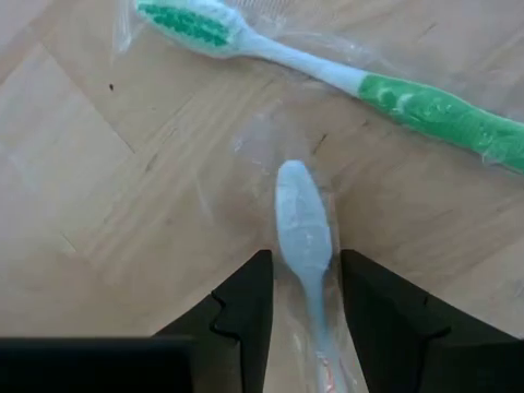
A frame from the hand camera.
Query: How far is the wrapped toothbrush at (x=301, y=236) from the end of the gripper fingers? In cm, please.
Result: 1.5
